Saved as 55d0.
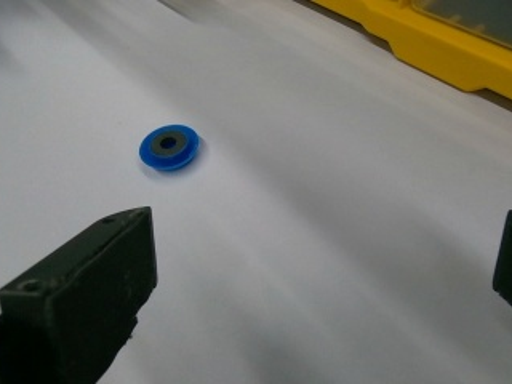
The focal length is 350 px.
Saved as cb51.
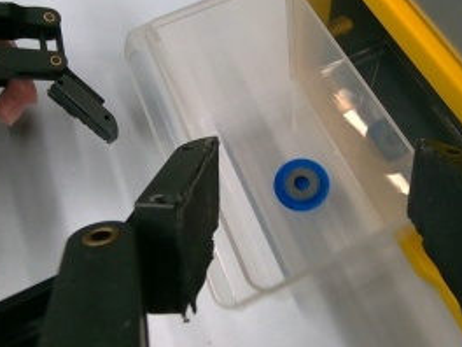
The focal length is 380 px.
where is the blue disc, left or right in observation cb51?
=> Right
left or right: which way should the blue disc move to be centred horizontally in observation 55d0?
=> Right
